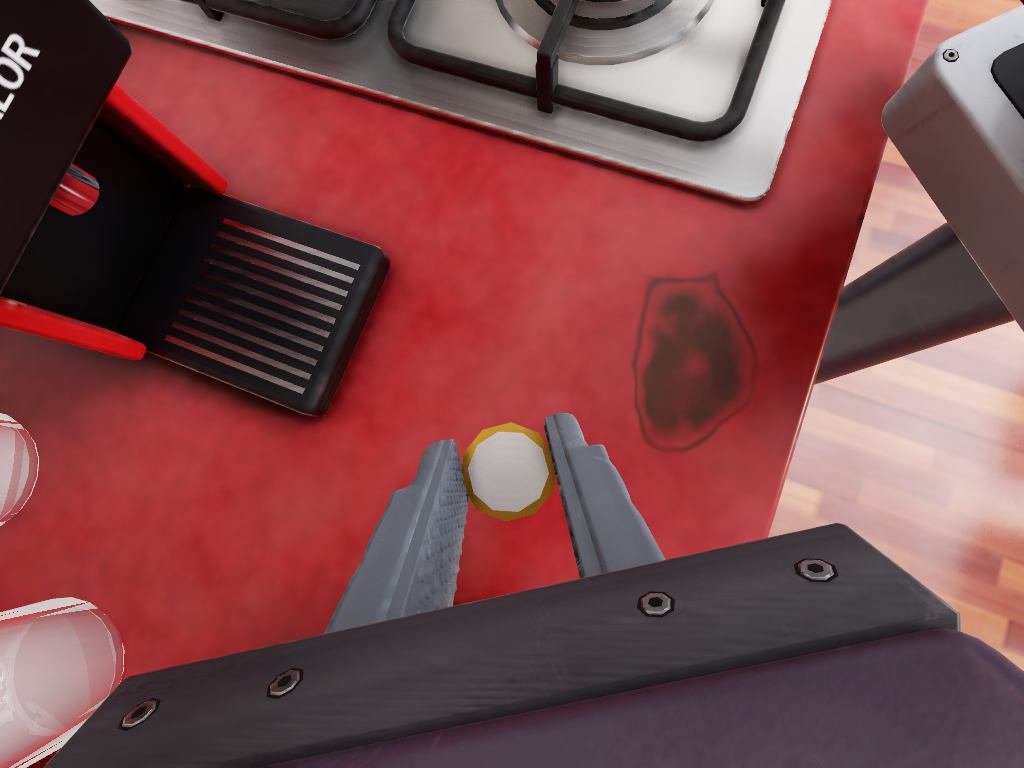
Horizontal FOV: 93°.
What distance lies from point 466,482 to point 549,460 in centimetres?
3.2

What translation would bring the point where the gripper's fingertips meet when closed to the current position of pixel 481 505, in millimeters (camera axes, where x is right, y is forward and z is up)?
(-9, -6, -17)

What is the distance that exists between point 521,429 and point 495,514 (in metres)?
0.032

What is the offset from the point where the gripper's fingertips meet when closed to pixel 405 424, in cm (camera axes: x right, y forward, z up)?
(-5.6, 8.5, 0.5)

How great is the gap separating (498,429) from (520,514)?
0.104ft

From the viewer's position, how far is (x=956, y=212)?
0.603 ft

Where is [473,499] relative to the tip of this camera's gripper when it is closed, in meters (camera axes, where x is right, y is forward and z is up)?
(-0.012, -0.006, -0.015)

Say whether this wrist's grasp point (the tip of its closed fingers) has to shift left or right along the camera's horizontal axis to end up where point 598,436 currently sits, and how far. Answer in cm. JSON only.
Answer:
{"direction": "right", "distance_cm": 4.8}

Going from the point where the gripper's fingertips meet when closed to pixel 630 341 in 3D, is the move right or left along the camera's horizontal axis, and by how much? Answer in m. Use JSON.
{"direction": "right", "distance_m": 0.067}

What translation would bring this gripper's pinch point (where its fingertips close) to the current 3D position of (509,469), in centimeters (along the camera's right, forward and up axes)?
(0.1, -0.5, -0.4)

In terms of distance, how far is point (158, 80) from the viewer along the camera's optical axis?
0.322 m

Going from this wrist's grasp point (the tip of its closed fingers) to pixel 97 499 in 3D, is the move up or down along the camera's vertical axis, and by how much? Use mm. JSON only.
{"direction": "down", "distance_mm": 38}

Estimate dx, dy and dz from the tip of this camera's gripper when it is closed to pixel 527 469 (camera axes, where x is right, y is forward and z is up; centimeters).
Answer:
(0.8, -0.5, -0.4)

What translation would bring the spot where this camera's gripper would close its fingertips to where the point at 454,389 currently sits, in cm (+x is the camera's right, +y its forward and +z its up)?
(-3.0, 8.6, 2.4)

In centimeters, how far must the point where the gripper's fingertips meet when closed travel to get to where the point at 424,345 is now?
11.4

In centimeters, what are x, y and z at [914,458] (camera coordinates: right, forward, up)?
(87.6, 105.9, -16.2)

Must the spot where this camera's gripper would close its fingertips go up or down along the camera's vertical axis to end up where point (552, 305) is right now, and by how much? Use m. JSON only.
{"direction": "up", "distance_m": 0.071}

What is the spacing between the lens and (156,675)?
73 millimetres

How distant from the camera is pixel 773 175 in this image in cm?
26.9

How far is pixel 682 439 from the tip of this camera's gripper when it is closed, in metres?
0.116
